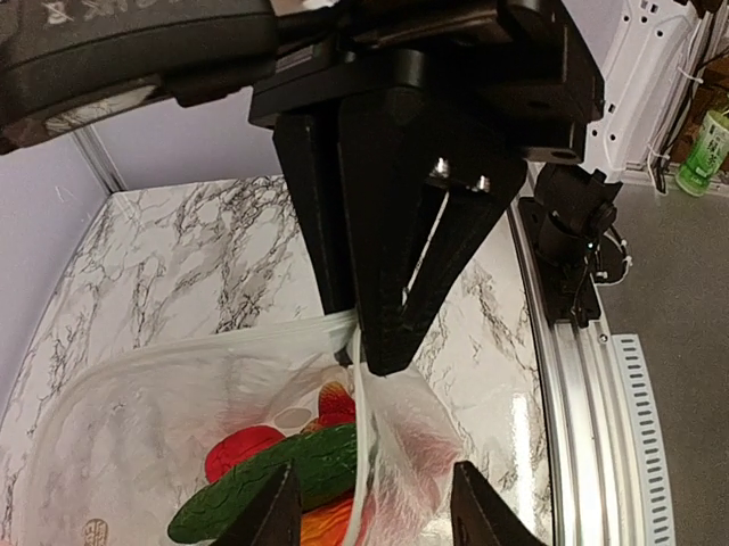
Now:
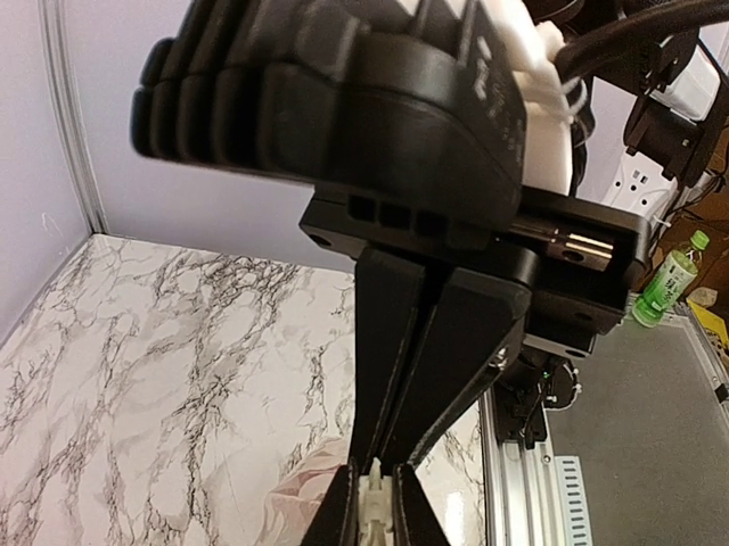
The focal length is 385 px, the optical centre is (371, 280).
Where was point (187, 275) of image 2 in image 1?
[206, 207]
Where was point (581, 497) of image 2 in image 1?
[645, 379]
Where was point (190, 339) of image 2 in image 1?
[216, 265]
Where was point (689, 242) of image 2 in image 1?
[726, 100]
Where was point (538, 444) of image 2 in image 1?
[592, 322]
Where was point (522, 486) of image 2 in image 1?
[579, 369]
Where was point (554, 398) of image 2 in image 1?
[604, 274]
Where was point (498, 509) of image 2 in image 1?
[556, 396]
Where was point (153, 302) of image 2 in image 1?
[176, 239]
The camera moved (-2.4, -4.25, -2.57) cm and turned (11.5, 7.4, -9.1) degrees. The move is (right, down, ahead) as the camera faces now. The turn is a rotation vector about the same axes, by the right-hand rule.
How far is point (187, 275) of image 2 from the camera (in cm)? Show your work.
Same point in image 1: (206, 207)
Lens distortion: too large to triangulate
Depth: about 56.3 cm
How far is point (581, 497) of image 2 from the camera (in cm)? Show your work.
Same point in image 1: (645, 379)
Lens distortion: too large to triangulate
Depth: about 36.8 cm
